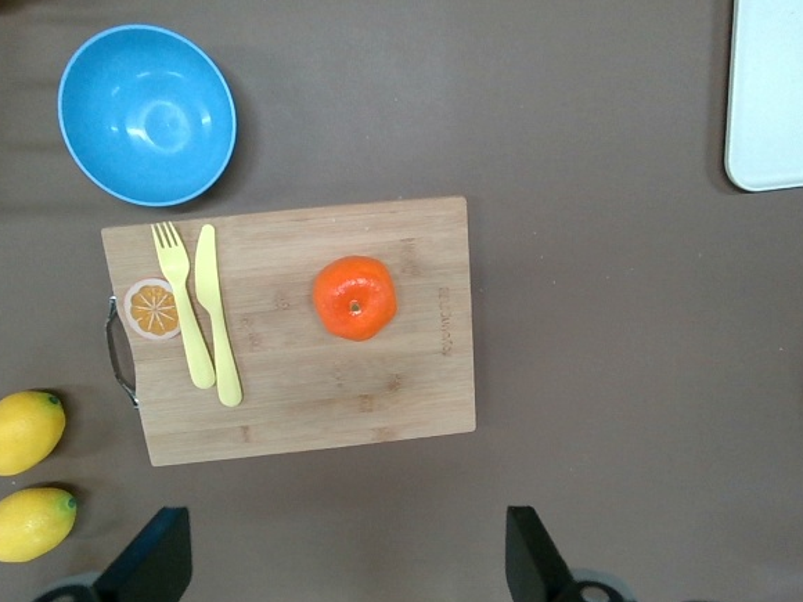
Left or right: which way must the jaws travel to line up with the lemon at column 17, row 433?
Left

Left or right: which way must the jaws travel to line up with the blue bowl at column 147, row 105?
Left

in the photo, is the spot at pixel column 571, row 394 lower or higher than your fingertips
Higher

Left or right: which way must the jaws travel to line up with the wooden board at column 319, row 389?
Left

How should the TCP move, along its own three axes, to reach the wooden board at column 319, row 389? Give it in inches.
2.1 in left, 1.6 in down, 14.1 in forward

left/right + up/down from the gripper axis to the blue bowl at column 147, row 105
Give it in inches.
7.4 in left, 8.4 in up

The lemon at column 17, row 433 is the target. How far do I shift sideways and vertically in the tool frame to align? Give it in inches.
12.4 in left, 2.7 in down

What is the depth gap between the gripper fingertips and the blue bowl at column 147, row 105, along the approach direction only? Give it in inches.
11.9 in

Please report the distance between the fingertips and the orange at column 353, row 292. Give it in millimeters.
294 mm

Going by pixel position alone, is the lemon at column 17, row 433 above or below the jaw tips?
Above

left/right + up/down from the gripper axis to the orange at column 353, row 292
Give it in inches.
0.6 in left, 2.2 in up

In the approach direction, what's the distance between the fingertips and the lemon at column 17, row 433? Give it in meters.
0.301 m

